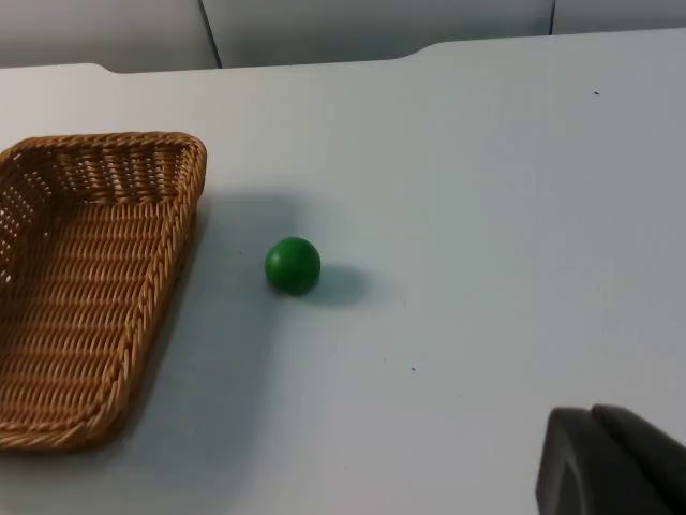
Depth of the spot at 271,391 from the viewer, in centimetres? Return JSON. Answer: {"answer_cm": 47.1}
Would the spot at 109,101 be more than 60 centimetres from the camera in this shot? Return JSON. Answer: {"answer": true}
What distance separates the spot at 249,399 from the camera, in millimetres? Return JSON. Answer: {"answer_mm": 468}
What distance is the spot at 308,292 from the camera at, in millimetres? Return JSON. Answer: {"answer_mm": 526}
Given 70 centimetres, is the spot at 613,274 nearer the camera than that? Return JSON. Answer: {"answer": true}
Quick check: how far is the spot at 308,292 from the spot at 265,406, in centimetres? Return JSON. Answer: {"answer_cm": 10.4}
